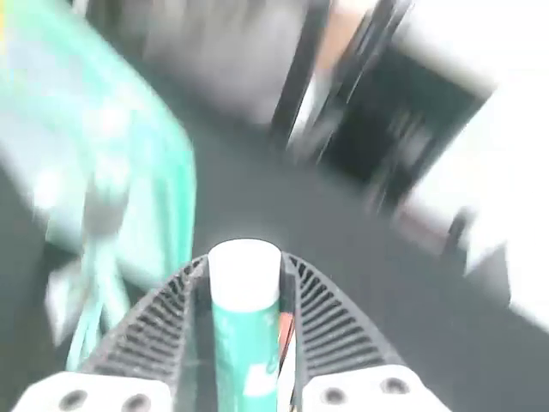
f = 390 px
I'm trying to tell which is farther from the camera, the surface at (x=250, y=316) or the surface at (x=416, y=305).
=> surface at (x=416, y=305)
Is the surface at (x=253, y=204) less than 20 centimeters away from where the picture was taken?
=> no
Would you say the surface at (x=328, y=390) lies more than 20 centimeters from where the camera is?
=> no
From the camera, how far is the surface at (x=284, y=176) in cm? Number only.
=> 46.6
